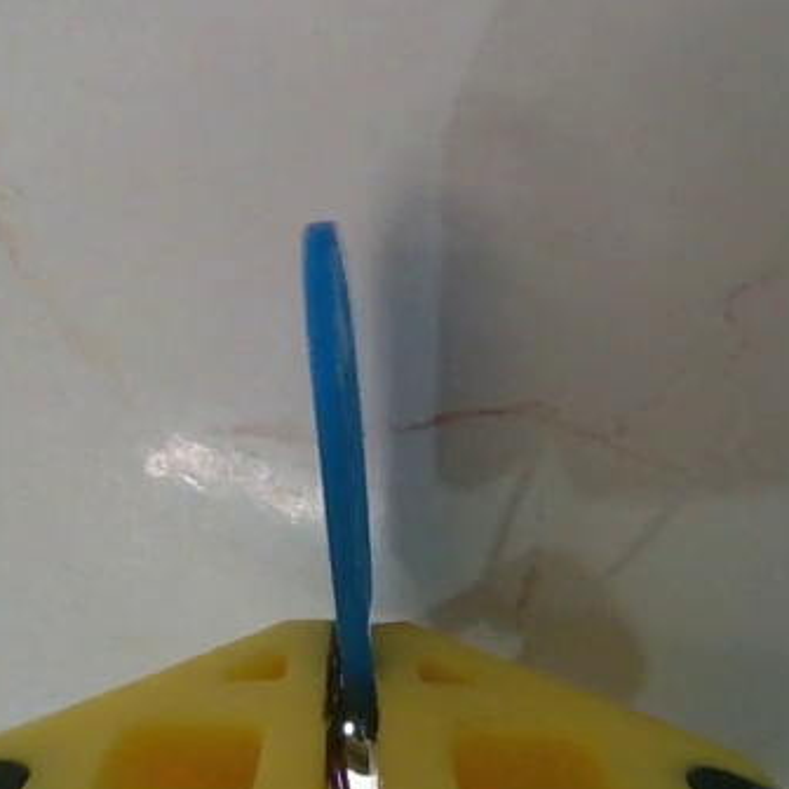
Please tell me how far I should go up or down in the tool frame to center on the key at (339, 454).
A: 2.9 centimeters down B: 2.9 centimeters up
B

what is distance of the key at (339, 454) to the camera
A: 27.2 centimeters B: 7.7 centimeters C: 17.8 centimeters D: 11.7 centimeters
B

